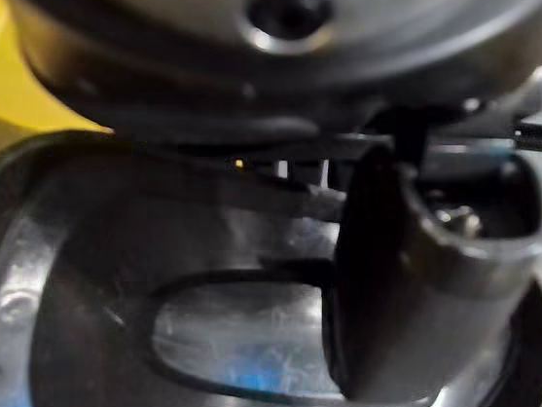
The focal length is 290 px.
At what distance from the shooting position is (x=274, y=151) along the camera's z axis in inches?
2.86

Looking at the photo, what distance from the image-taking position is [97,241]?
10.8cm

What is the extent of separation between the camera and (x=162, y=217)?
109 millimetres

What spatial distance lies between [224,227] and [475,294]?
81 mm

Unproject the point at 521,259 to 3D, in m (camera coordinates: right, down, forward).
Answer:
(0.040, 0.009, 0.044)

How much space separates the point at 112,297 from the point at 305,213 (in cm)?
8.0

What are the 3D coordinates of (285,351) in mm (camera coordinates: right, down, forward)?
(6, 58, 112)

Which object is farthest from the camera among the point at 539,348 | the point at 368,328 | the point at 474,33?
the point at 539,348

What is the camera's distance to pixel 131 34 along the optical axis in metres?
0.04

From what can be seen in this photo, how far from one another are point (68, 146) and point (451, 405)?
21.1 centimetres

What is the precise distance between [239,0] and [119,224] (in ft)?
0.30

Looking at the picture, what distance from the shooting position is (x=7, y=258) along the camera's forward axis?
0.10 m

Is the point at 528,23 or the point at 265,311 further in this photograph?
the point at 265,311

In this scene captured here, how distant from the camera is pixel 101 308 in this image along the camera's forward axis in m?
0.11

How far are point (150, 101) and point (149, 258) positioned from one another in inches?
3.05

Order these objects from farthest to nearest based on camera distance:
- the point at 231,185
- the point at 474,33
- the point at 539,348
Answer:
the point at 539,348, the point at 231,185, the point at 474,33

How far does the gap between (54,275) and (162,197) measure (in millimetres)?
48

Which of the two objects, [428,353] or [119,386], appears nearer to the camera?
[428,353]

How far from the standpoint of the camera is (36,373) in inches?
3.95

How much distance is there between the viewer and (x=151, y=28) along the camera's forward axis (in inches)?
1.62

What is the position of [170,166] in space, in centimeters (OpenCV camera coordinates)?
(-3.2, -1.2, 9.4)

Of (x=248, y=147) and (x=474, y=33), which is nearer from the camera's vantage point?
(x=474, y=33)

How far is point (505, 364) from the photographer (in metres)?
0.15
